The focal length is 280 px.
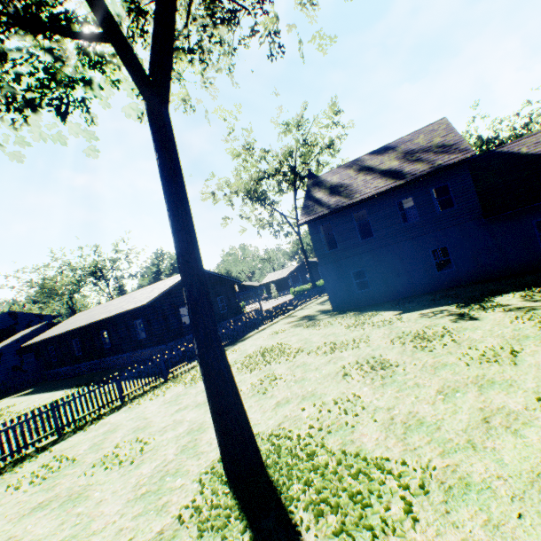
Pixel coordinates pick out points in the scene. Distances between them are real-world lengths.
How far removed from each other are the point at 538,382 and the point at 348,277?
48.3 ft

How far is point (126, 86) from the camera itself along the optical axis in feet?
33.1

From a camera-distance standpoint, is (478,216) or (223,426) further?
(478,216)

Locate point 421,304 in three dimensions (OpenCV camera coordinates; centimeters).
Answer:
(790, 179, 1470)

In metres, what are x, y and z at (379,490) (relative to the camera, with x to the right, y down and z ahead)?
(1.49, 3.02, 3.83)

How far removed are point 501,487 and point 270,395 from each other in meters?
5.94

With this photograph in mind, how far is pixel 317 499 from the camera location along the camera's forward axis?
4.03 m

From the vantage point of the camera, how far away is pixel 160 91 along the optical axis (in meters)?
5.28

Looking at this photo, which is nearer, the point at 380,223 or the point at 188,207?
the point at 188,207

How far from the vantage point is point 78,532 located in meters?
4.86

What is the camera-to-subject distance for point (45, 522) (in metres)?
5.43

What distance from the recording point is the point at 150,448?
7.30 meters

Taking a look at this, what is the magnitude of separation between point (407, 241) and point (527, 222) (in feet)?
19.2

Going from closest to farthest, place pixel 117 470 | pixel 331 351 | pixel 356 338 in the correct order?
1. pixel 117 470
2. pixel 331 351
3. pixel 356 338

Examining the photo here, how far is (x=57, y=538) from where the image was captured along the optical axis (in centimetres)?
487

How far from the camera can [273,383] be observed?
30.8 ft

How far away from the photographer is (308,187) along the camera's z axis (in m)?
24.9

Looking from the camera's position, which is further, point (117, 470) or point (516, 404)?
point (117, 470)

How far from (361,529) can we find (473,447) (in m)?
2.14

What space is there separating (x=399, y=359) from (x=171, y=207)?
740 centimetres

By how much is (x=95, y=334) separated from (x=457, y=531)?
2977cm

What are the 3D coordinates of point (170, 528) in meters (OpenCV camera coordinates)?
(-1.53, 3.96, 4.33)

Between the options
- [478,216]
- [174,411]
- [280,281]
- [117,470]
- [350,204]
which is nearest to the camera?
[117,470]
